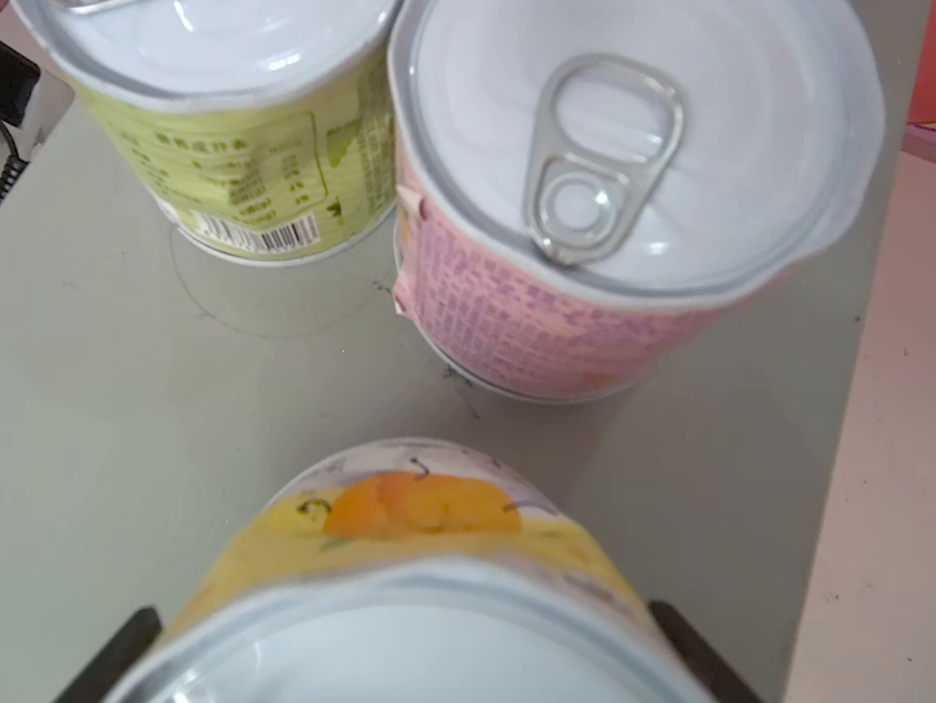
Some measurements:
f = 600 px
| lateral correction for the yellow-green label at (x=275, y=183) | left |
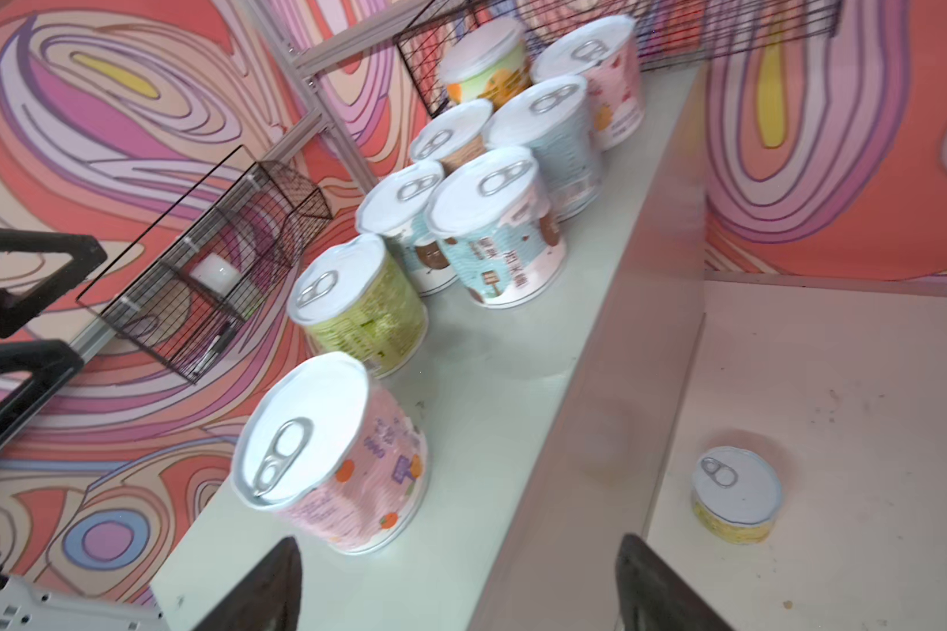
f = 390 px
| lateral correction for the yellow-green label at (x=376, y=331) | left |
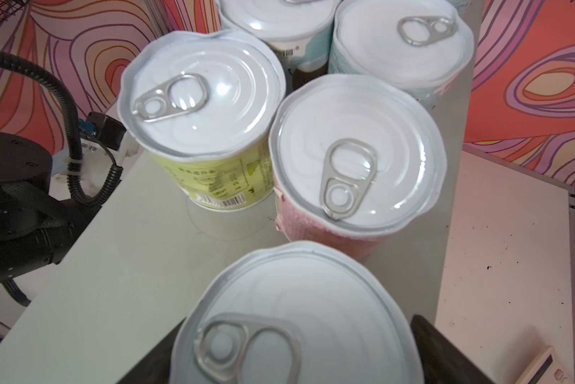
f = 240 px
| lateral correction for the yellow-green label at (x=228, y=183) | left |
